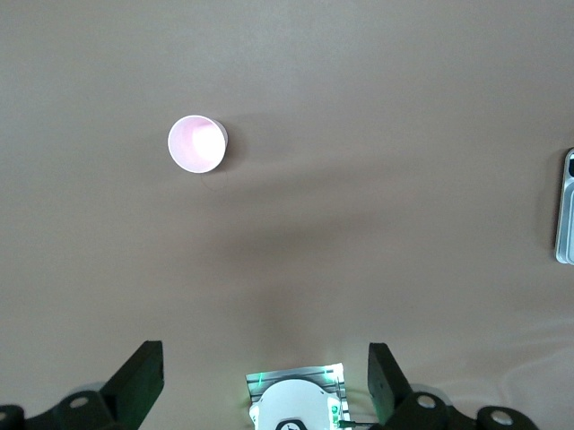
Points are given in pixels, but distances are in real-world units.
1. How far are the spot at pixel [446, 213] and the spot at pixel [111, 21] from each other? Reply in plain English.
Measured in 3D, the distance from the spot at pixel [446, 213] to the spot at pixel [111, 21] is 59.0 cm.
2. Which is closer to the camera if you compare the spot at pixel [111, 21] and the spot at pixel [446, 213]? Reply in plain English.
Looking at the spot at pixel [111, 21] and the spot at pixel [446, 213], what sits nearer the lens is the spot at pixel [111, 21].
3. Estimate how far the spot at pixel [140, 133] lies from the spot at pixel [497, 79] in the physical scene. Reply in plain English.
The actual distance between the spot at pixel [497, 79] and the spot at pixel [140, 133] is close to 54.9 cm.
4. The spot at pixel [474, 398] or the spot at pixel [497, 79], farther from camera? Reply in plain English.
In this photo, of the spot at pixel [474, 398] and the spot at pixel [497, 79], the more distant one is the spot at pixel [474, 398].
